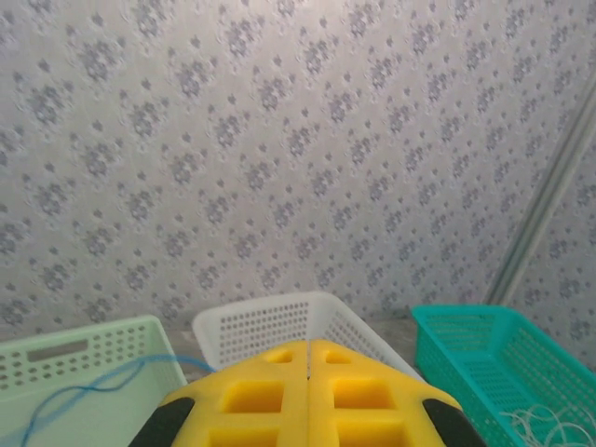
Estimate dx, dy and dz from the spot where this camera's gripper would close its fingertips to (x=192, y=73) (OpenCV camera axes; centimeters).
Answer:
(-15.3, -24.3, 40.8)

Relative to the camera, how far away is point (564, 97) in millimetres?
739

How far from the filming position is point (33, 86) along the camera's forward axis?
1.473ft

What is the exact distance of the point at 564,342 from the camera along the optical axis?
2.566 feet

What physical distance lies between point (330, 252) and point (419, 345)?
0.771 feet

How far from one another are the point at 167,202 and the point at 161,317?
22.0 cm

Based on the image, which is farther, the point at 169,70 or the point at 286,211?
the point at 286,211

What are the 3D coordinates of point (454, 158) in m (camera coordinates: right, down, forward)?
(0.299, -0.128, 0.713)

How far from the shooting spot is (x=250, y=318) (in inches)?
22.94

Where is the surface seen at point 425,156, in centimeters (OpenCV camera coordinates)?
(23.1, -12.7, 68.9)

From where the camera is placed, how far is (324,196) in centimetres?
65.5

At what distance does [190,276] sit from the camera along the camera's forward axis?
0.63 meters

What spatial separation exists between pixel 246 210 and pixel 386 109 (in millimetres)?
293

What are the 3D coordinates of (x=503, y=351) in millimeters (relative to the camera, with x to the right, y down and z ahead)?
(414, 263, 746)

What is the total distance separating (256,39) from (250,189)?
22.3 cm

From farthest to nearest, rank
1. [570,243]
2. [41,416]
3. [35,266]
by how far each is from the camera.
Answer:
[570,243] → [35,266] → [41,416]

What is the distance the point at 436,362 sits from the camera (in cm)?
61.3

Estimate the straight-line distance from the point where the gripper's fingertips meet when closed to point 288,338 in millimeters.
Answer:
557

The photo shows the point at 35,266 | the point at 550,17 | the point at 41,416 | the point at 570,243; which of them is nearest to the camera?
the point at 41,416

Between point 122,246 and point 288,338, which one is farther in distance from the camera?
point 288,338

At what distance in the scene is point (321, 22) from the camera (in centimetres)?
52.8

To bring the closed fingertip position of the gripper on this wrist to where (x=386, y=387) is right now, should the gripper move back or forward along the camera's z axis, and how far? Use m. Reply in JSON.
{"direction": "back", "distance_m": 0.025}

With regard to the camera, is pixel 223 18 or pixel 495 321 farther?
pixel 495 321

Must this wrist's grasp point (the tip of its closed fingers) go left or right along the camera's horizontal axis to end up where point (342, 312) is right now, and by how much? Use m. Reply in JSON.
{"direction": "right", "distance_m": 0.067}

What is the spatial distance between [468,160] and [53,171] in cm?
71.5

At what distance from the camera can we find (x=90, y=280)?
0.58m

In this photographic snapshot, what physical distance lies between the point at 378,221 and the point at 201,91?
399 millimetres
